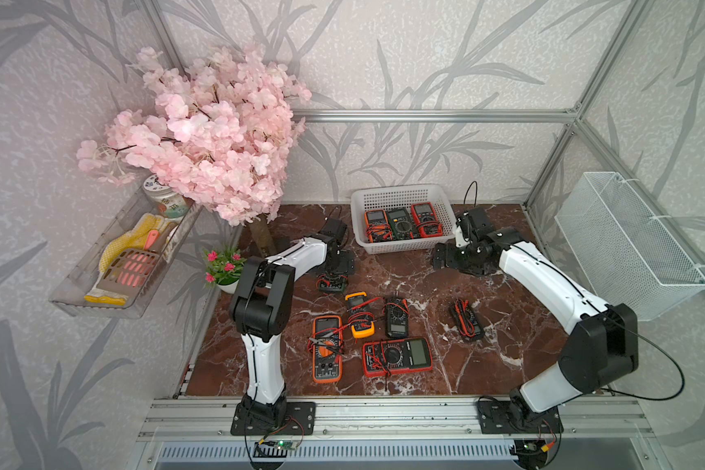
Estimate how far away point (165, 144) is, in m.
0.583
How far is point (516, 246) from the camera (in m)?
0.582
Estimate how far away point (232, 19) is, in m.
0.778
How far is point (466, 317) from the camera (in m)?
0.887
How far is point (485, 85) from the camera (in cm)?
91.6
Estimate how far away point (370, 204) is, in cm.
116.0
